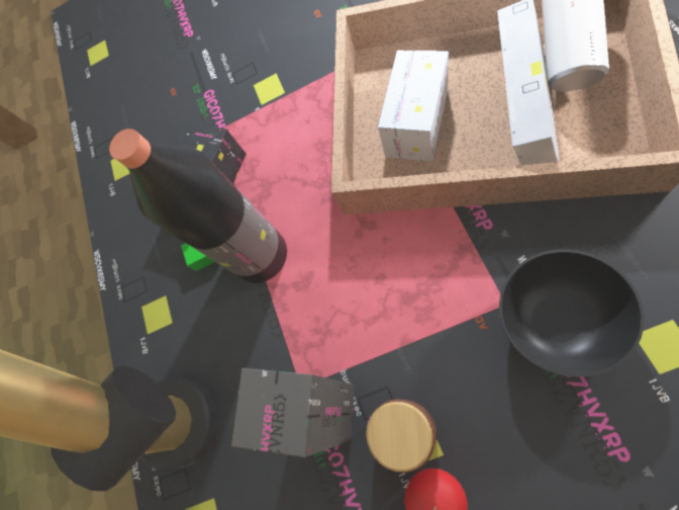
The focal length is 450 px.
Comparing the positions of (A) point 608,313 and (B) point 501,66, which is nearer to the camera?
(A) point 608,313

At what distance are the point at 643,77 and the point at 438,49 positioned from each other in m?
0.270

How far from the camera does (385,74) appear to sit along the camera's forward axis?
0.712 m

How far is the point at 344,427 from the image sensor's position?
0.519m

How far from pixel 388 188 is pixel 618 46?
0.380 meters

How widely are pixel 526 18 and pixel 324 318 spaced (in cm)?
45.3

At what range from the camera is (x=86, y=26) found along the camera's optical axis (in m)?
0.919

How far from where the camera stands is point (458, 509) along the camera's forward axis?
471mm

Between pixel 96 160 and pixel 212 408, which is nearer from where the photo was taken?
pixel 212 408

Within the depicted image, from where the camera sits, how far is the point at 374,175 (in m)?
0.662

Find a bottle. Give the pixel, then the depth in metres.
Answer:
(200, 206), 0.435 metres

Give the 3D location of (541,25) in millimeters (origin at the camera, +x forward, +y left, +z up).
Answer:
(679, -289, 331)

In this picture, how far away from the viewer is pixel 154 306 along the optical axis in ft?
2.226

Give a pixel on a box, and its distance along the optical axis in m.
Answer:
(527, 85), 0.549 m

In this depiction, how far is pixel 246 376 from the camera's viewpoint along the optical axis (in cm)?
40.3

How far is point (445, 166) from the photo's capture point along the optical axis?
2.109 ft

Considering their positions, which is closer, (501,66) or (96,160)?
(501,66)

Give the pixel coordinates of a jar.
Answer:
(401,435)

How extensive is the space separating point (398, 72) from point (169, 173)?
1.170 feet

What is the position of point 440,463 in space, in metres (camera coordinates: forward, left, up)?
(0.534, -0.115, -0.242)
